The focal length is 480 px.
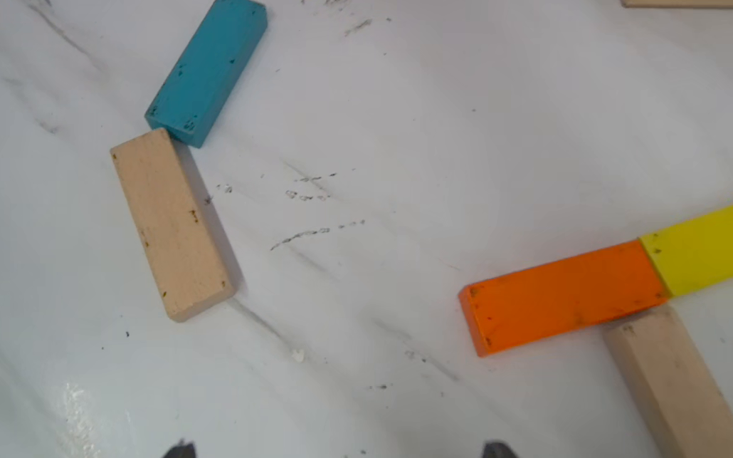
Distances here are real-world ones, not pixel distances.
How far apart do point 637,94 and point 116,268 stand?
30.7 cm

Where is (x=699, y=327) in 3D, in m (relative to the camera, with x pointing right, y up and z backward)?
(0.160, -0.044, -0.244)

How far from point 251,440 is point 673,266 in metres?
0.21

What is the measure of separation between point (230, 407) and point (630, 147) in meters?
0.25

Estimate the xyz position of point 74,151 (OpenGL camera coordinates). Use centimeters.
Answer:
(-16.0, 3.9, -24.8)

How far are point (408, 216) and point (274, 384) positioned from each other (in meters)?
0.10

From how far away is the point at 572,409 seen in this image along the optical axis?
0.23 meters

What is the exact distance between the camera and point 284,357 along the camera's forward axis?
22.1 centimetres

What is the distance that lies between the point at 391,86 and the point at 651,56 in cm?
16.6

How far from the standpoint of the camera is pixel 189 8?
0.949 ft

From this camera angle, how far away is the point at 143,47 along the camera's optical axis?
0.905ft

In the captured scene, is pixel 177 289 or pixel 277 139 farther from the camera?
pixel 277 139

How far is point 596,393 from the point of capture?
228 millimetres

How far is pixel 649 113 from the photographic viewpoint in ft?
0.95

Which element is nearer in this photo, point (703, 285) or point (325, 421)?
point (325, 421)

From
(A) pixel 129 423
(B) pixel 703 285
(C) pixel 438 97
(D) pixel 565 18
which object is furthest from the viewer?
(D) pixel 565 18

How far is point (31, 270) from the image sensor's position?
8.80 inches

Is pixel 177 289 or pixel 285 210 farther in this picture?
pixel 285 210

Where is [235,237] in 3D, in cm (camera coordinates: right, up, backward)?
(-6.8, -0.4, -24.0)

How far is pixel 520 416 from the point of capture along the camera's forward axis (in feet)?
0.73

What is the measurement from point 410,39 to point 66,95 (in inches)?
8.11

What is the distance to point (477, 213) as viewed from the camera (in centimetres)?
25.6

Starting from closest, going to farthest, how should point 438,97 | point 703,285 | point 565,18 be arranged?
point 703,285, point 438,97, point 565,18
